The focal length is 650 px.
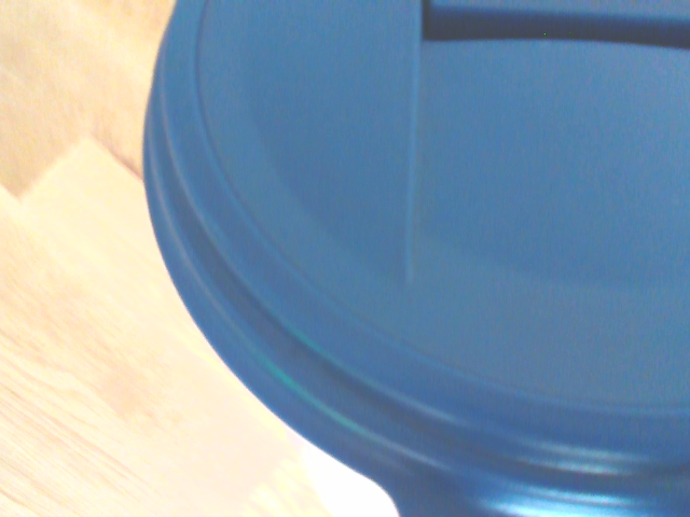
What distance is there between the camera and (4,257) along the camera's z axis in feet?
1.109

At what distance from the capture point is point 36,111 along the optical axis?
340 millimetres

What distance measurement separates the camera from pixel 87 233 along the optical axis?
34.1 cm

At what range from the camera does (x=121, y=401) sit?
342 millimetres

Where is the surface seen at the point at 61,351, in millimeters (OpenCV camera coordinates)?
(-147, 51, 340)

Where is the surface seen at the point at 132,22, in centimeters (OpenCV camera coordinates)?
(-11.0, -11.9, 33.9)

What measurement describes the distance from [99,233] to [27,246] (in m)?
0.037

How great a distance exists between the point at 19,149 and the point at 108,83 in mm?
57

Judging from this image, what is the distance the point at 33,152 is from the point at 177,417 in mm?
156

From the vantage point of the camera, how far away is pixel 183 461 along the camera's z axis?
0.346 metres

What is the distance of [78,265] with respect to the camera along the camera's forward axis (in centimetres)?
34.0

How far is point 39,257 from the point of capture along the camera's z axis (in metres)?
0.339

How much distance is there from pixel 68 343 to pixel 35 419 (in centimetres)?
4.3

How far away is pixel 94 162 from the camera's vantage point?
33.9 centimetres

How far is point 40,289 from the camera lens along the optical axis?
1.113ft

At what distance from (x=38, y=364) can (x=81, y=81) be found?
0.148 m

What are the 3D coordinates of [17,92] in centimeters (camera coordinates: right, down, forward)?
(-16.9, -8.2, 33.9)

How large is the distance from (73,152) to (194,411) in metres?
0.148
